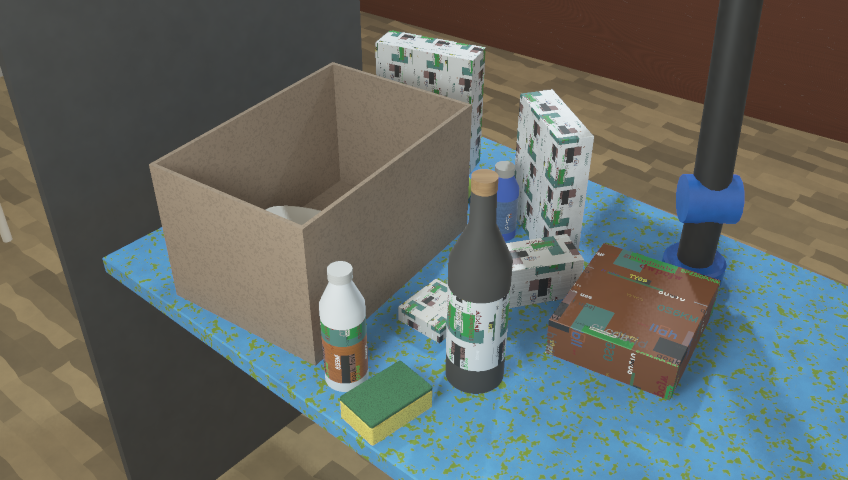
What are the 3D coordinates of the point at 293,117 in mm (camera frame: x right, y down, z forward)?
(-201, -189, 1332)

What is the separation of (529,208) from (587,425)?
15.80 inches

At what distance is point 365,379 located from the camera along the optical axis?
43.57 inches

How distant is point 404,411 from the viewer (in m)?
1.038

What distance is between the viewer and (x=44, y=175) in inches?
52.06

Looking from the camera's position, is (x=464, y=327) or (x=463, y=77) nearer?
(x=464, y=327)

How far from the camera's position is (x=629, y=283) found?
1.182 metres

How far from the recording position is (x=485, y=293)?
3.280 feet

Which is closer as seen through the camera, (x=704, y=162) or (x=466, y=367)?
(x=466, y=367)

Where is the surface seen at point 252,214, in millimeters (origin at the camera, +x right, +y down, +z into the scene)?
(-208, -31, 1048)

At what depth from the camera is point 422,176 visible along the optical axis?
3.964 feet

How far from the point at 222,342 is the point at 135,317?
477 millimetres

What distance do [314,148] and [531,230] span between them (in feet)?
1.230

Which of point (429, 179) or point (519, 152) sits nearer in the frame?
point (429, 179)

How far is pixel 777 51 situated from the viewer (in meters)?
3.180

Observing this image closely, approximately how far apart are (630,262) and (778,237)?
5.605 ft

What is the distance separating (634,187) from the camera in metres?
2.949

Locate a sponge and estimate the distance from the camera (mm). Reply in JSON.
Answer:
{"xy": [386, 402], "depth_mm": 1035}
